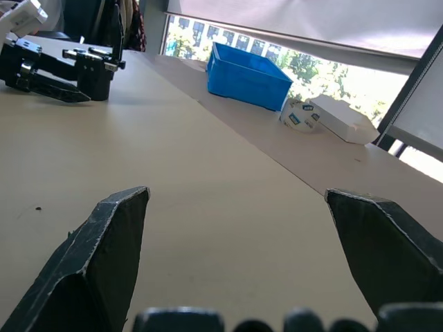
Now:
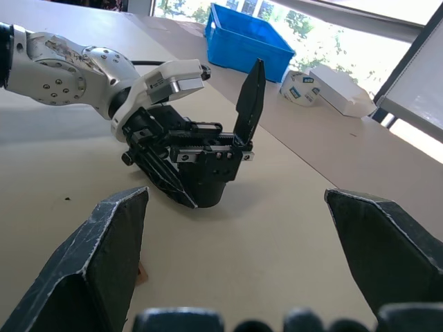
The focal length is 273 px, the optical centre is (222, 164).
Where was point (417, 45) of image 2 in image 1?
[416, 76]
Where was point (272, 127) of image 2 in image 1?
[270, 149]
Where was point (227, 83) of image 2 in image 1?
[226, 110]
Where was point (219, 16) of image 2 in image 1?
[220, 51]
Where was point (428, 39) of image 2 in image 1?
[427, 70]
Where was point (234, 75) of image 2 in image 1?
[234, 104]
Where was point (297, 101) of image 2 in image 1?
[297, 127]
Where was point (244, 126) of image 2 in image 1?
moved
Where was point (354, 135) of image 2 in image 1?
[359, 160]
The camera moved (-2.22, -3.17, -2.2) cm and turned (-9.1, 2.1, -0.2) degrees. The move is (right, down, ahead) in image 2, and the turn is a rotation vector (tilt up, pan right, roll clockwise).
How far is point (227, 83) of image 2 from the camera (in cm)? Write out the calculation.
Same point in image 1: (226, 110)
Lens distortion: small
Without the rotation = (226, 110) rotated by (9.1, -2.1, 0.2) degrees = (216, 63)
Disparity in y = 63 - 83 = -20 px
Pixels from centre = 63 - 164 = -101 px
Depth = (focal length × move down - pixels from centre × move ahead) / disparity = (273 × (-3.17) - (-101) × (-2.2)) / (-20) = (-865.41 - 222.2) / (-20) = -1087.61 / (-20) = 54.4 cm
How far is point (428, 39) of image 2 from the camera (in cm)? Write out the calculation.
Same point in image 1: (427, 70)
Lens distortion: small
Without the rotation = (427, 70) rotated by (9.1, -2.1, 0.2) degrees = (426, 22)
Disparity in y = 22 - 39 = -17 px
Pixels from centre = 22 - 164 = -142 px
Depth = (focal length × move down - pixels from centre × move ahead) / disparity = (273 × (-3.17) - (-142) × (-2.2)) / (-17) = (-865.41 - 312.4) / (-17) = -1177.81 / (-17) = 69.3 cm
